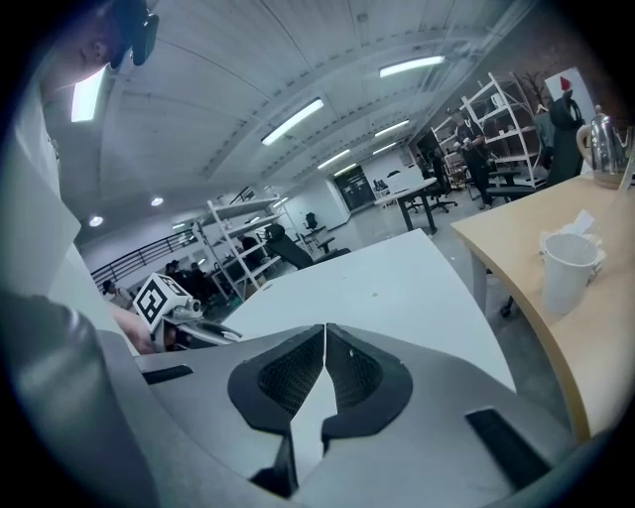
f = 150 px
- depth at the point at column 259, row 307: 2 ft.
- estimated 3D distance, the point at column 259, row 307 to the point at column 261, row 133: 10 ft.
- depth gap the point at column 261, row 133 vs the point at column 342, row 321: 7 ft.
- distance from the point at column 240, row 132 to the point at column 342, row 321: 10 ft.
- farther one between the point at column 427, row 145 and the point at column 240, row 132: The point at column 427, row 145.
